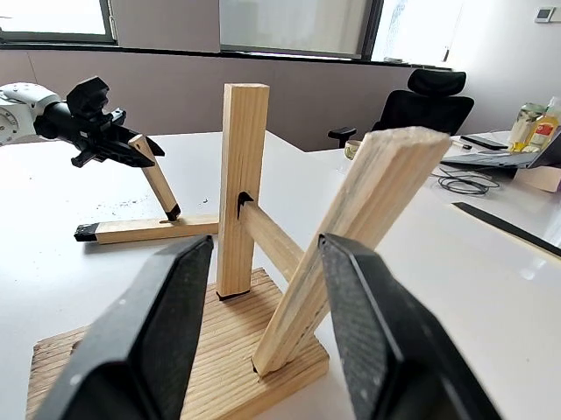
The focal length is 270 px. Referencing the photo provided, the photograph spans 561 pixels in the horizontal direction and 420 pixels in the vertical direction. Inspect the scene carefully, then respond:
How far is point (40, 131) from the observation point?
33.4 centimetres

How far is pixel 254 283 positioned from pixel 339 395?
139mm

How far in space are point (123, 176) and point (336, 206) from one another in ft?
1.89

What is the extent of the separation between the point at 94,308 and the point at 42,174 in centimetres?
43.9

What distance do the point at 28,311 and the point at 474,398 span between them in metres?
0.39

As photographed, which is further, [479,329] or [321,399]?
[479,329]

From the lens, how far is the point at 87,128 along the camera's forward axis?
33.2cm

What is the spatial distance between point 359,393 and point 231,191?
0.21 meters

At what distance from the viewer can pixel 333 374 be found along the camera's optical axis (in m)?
0.25

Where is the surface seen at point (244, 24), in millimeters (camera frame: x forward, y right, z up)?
(1373, -150, 1033)

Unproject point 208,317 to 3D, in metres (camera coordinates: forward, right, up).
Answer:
(0.271, -0.067, -0.094)

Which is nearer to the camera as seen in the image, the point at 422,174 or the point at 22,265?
the point at 422,174

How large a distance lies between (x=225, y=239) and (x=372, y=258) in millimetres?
204

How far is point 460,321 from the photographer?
1.026 feet

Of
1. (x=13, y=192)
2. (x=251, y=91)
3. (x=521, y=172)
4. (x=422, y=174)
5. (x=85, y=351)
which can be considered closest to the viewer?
(x=85, y=351)

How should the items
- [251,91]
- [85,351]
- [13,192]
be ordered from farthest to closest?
1. [13,192]
2. [251,91]
3. [85,351]

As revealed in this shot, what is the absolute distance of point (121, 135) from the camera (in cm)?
36.3

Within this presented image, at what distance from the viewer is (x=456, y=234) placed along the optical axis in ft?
1.55

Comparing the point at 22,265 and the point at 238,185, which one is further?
the point at 22,265

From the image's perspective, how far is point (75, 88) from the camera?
0.30m

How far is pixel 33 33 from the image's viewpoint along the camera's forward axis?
3.482ft

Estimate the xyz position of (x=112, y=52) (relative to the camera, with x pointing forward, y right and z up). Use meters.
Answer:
(1.116, -0.678, 0.729)

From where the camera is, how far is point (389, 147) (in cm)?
10.6
